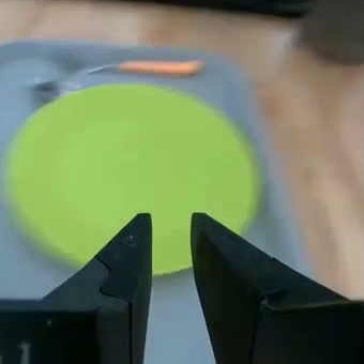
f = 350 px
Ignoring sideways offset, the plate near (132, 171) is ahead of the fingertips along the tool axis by twenty-four centimetres.
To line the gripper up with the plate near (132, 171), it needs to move two centimetres to the left.
